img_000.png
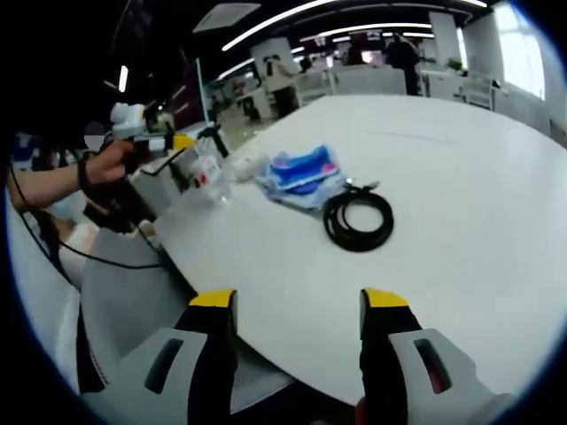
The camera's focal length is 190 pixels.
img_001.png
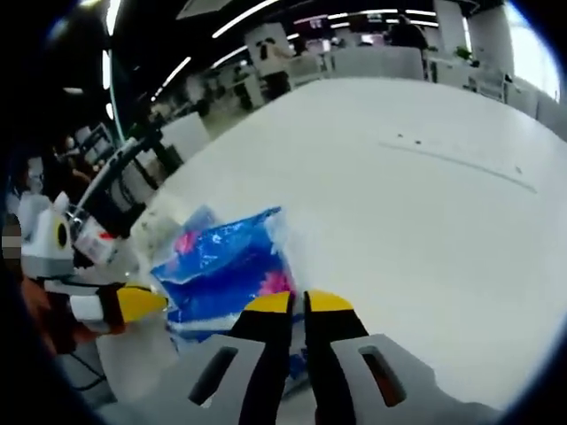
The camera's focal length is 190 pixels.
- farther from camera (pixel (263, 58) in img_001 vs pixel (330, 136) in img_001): Pixel (263, 58) in img_001
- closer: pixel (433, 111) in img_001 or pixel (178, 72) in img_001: Pixel (433, 111) in img_001
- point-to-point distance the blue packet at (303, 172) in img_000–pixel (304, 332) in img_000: 29.1 centimeters
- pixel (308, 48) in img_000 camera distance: 262.4 centimeters
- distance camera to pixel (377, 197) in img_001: 18.2 centimeters
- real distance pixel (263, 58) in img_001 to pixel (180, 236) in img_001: 331.1 centimeters
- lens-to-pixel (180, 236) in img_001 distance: 18.6 centimeters
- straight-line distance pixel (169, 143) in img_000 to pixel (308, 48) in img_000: 378.6 centimeters
